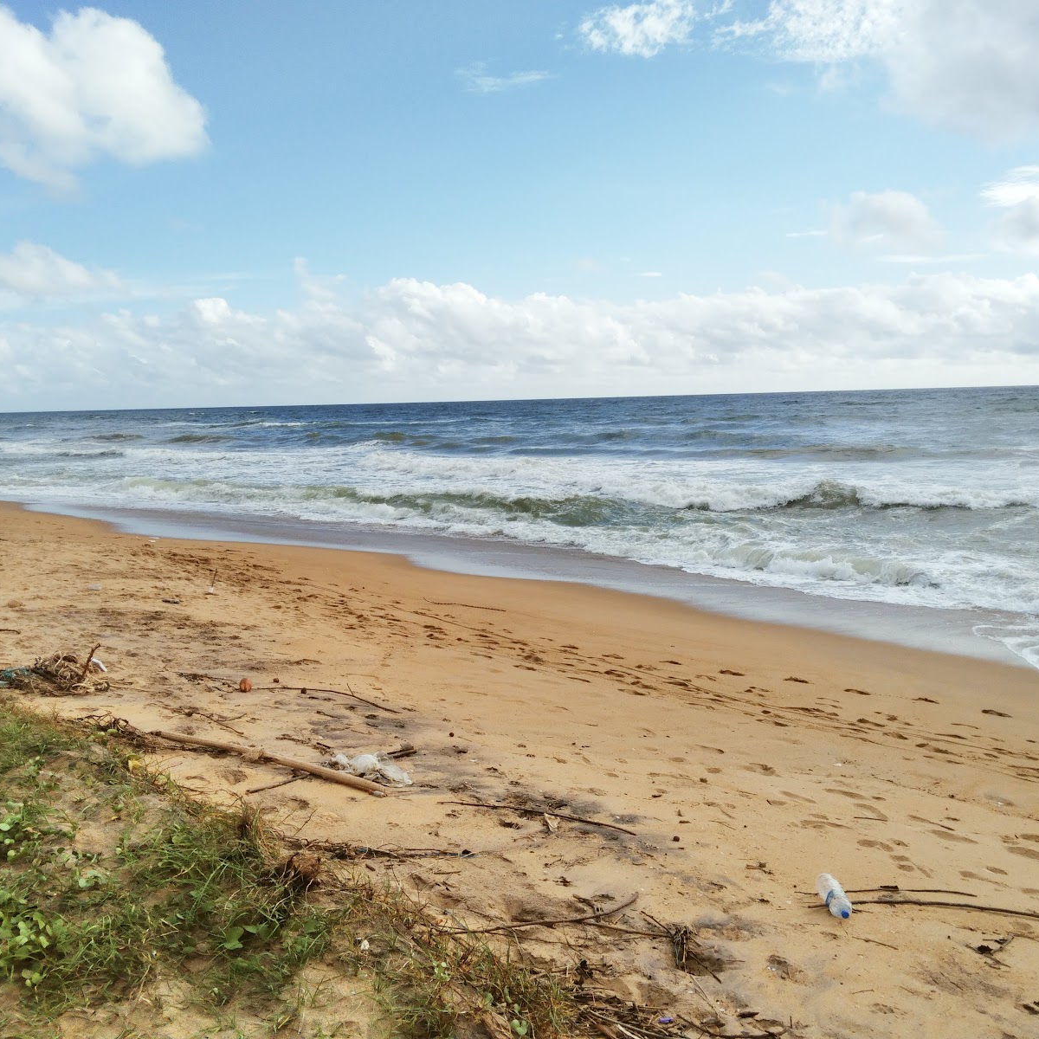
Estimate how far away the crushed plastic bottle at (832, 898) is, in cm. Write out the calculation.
Opposite edges: (819, 874), (847, 918)
Real size ≈ 19.6 cm
Size in the image = √((847 − 819)² + (918 − 874)²) = 52 px
Focal length ≈ 760 px
Depth = focal length × real size ÷ size in the image = 760 × 19.6 ÷ 52 = 286.5 cm
